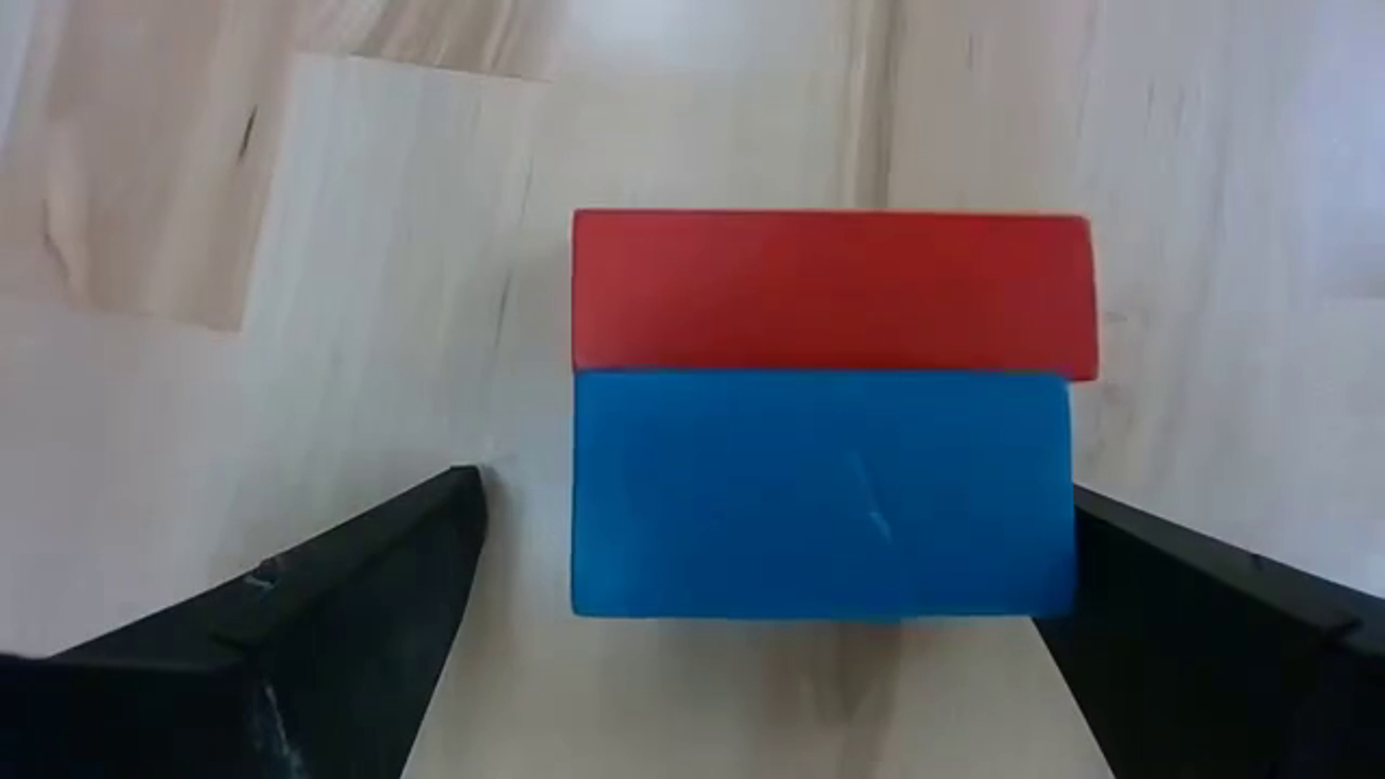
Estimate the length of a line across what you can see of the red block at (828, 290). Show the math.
Physical size: about 7.4 cm
Edge pixels: (572, 285), (1093, 297)
Apparent size = sqrt((1093 - 572)^2 + (297 - 285)^2) = 521 px
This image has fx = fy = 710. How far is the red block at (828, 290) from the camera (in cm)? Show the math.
Distance = focal length * physical size / apparent size = 710 * 7.4 / 521 = 10.1 cm
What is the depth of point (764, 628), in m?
0.11
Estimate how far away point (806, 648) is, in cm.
11.0
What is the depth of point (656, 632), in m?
0.11
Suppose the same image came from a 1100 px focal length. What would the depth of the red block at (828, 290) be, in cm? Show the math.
Distance = focal length * physical size / apparent size = 1100 * 7.4 / 521 = 15.6 cm
